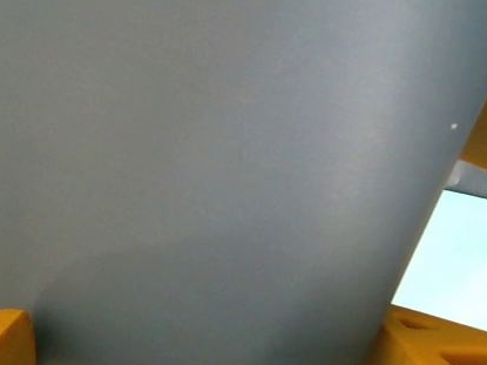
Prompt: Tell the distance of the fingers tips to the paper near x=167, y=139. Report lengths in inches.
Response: 1.6in

